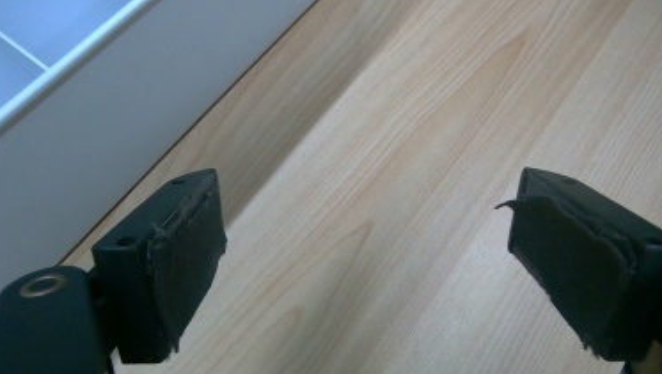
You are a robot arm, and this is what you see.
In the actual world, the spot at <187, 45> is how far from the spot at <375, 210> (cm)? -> 10.3
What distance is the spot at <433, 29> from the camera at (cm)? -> 21.5
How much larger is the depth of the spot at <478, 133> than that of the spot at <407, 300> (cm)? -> 2.9
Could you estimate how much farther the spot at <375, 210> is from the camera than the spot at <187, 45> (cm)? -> 3.8
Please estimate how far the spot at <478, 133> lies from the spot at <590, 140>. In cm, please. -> 6.0
